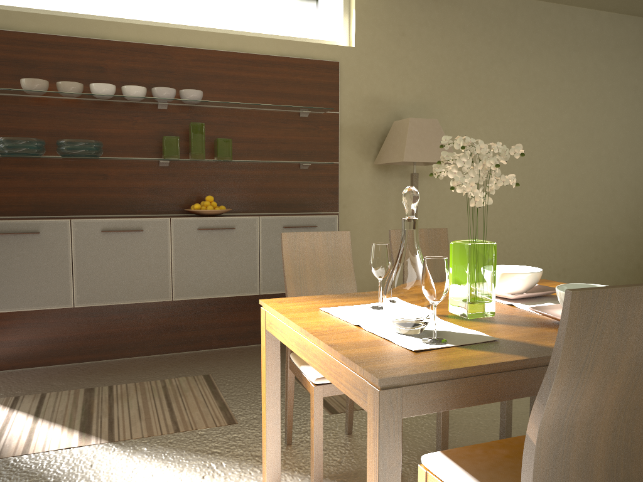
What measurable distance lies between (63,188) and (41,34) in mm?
1019

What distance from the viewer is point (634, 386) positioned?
1.21 m

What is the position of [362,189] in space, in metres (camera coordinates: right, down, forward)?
(0.34, -0.44, 4.69)

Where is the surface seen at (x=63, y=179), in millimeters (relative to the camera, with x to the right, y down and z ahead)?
(-1767, -419, 3808)

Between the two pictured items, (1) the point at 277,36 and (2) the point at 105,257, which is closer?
(2) the point at 105,257

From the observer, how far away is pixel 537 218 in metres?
5.40

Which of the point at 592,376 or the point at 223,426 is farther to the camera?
the point at 223,426

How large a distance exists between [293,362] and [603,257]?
4.47 meters

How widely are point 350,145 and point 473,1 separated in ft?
5.78

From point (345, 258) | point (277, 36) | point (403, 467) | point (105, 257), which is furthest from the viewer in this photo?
point (277, 36)

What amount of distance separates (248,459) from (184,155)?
2.35 meters

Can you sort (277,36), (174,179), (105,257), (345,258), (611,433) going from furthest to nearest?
(277,36), (174,179), (105,257), (345,258), (611,433)

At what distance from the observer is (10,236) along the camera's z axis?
11.2 feet

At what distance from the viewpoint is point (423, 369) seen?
1.31 meters

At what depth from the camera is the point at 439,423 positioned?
2.47 metres

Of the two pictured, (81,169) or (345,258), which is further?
(81,169)

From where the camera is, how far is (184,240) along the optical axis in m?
3.80

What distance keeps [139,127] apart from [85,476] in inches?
95.6

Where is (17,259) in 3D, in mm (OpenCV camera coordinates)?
(-1875, 114, 3438)

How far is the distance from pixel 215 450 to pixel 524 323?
1.59 metres

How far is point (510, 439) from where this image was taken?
1.65m

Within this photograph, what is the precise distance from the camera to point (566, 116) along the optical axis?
5.43 metres

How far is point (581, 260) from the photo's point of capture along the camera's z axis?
565 centimetres
